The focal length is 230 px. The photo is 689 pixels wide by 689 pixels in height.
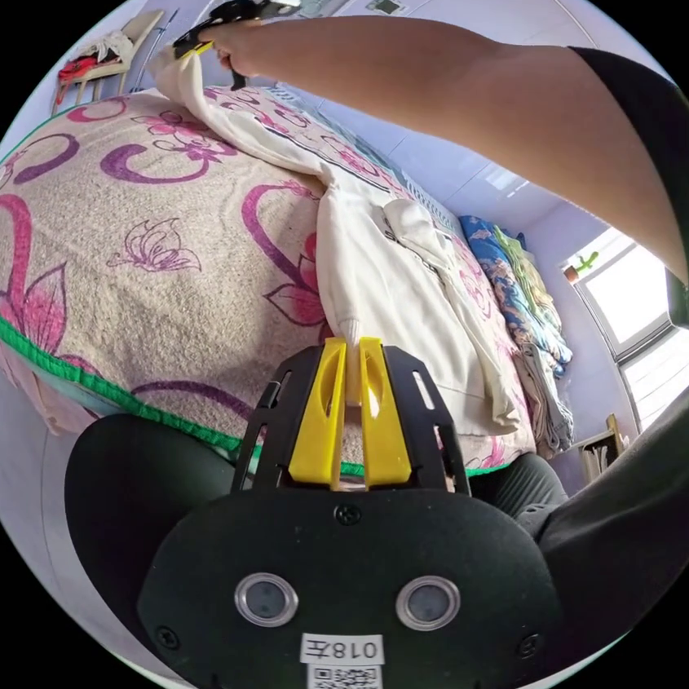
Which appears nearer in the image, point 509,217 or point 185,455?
point 185,455

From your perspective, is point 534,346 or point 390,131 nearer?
point 534,346

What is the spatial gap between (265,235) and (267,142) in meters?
0.303

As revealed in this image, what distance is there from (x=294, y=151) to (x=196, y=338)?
0.444 meters

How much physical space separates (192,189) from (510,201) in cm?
238.2

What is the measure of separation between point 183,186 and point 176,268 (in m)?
0.128

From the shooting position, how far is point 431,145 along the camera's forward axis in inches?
49.03

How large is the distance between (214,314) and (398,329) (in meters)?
0.226

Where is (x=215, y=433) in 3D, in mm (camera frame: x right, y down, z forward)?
(-112, 77, 173)

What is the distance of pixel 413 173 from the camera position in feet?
4.748

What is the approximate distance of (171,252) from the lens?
0.156m

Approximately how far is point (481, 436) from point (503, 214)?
2191 mm

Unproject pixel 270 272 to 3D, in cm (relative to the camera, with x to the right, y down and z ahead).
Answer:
(-7.8, -7.4, 22.5)

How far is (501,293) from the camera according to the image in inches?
42.85

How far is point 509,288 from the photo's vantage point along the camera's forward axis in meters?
1.076

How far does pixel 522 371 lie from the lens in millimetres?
747

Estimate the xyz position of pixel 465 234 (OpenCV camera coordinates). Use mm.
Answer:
(947, -864, 1523)

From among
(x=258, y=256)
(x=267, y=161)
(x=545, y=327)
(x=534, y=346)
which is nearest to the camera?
(x=258, y=256)

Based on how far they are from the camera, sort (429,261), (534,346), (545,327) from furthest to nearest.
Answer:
1. (545,327)
2. (534,346)
3. (429,261)

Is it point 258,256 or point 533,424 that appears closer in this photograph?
point 258,256

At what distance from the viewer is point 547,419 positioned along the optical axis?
62.2cm

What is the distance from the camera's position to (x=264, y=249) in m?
0.234

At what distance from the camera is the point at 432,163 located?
4.466ft
